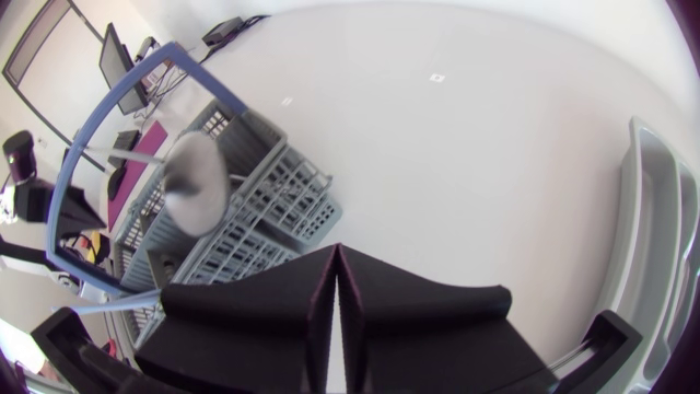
[request] At what distance from the camera does the point at (360, 196) appear?
[reply] 25.1 cm from the camera.
[request] At what distance from the camera does the point at (504, 16) appear?
[reply] 32.1 cm from the camera.
[request] At what distance from the camera does the point at (514, 172) appear?
[reply] 20.0 cm from the camera.
[request] At what distance from the camera does the point at (311, 235) appear?
[reply] 23.6 cm from the camera.
[request] At what distance from the camera does the point at (511, 321) appear?
[reply] 14.2 cm from the camera.
[request] At what distance from the camera does the point at (412, 69) appear?
[reply] 32.0 cm from the camera.
